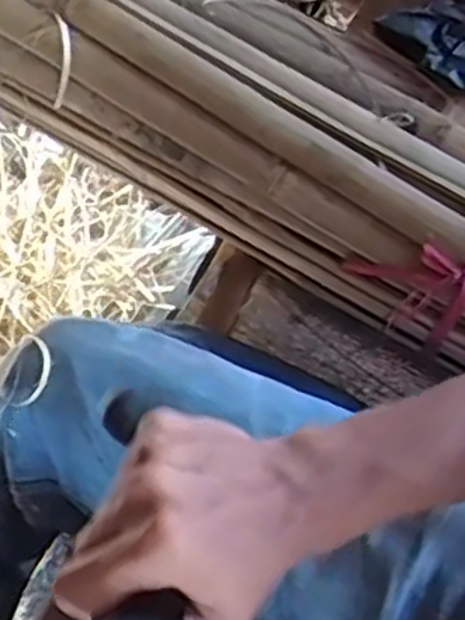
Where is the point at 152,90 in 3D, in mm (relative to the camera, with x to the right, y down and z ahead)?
(-63, -172, 653)

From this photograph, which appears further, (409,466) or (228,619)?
(409,466)

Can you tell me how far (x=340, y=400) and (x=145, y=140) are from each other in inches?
9.70

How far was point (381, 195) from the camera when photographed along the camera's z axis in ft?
2.021

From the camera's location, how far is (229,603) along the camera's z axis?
1.254 feet

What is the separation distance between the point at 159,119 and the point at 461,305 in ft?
0.860

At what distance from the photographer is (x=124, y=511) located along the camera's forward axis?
0.383 metres

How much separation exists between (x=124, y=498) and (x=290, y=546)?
0.078 meters

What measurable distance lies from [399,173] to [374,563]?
26.7cm

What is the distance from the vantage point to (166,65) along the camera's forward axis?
65.0 centimetres

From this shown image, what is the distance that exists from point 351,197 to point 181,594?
1.098 feet

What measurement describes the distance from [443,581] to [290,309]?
0.266 m

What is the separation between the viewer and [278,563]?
1.290 feet

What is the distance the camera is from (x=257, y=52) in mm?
646

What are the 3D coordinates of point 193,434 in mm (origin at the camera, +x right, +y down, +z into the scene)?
(-19, 58, 415)

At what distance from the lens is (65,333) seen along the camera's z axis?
2.050ft

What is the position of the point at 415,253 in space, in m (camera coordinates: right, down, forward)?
(0.128, -0.041, 0.613)

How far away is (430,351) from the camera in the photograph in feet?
2.110

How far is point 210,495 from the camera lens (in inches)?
15.35
